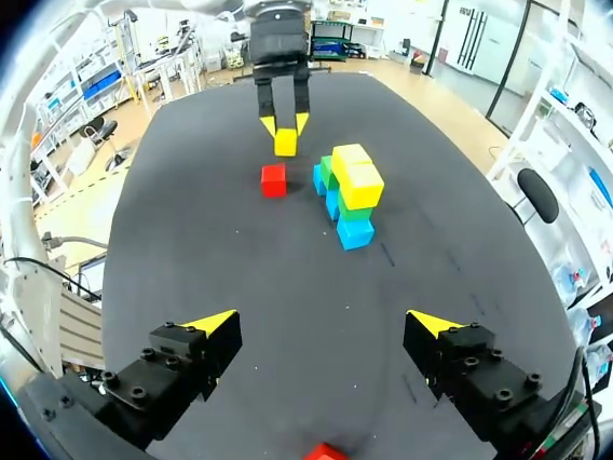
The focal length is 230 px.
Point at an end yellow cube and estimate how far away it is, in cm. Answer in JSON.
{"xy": [349, 154], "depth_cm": 21.3}
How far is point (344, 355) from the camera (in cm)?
19.3
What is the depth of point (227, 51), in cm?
210.4
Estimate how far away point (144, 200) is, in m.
0.27
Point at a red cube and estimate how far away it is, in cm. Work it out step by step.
Location: (274, 187)
Edge pixels: (274, 164), (274, 197)
Apparent size = 197 - 164 = 33 px
True size ≈ 4.3 cm
Depth = focal length * true size / apparent size = 230 * 4.3 / 33 = 30.0 cm
